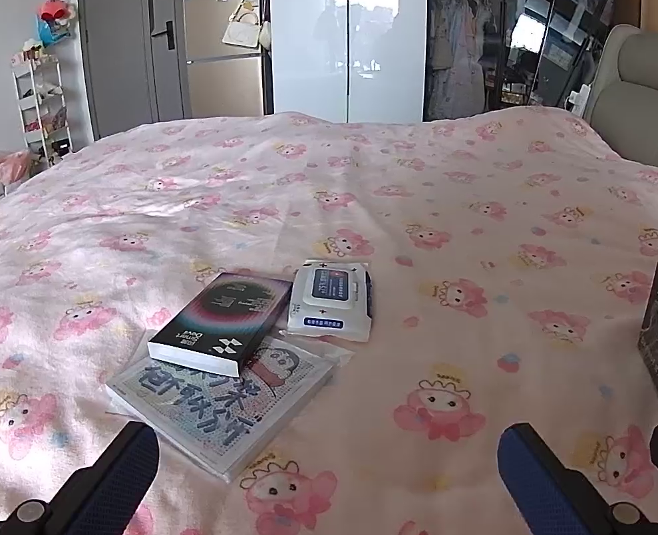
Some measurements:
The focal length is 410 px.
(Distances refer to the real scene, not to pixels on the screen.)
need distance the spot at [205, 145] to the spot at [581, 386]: 43.0 in
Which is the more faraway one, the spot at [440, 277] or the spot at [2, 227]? The spot at [2, 227]
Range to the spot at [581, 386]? 14.4 in
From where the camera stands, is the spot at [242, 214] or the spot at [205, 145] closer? The spot at [242, 214]
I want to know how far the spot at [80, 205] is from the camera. 31.1 in
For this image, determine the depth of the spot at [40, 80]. 76.0 in
